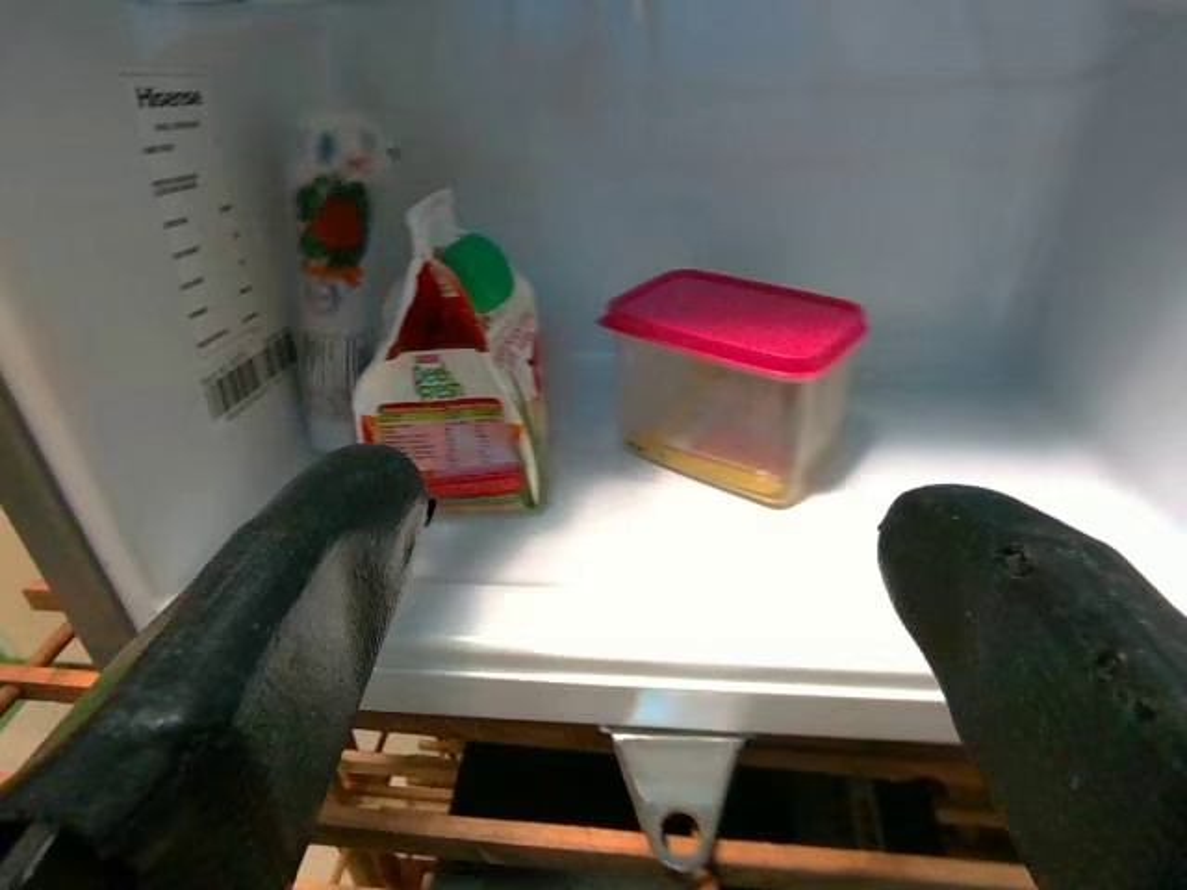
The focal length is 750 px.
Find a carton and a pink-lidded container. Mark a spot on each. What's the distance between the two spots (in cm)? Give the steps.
Carton: pixel (455, 401), depth ≈ 27.8 cm
Pink-lidded container: pixel (731, 381), depth ≈ 27.6 cm
Difference across the image ≈ 10.2 cm
Depth difference = 27.8 - 27.6 = 0.2 cm
Straight-line distance = sqrt(difference across the image^2 + depth difference^2) = sqrt(10.2^2 + 0.2^2) = 10.2 cm
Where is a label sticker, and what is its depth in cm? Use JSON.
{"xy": [193, 243], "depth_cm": 26.0}
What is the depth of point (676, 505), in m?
0.299
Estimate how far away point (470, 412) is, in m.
0.280
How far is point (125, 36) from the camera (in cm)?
22.8
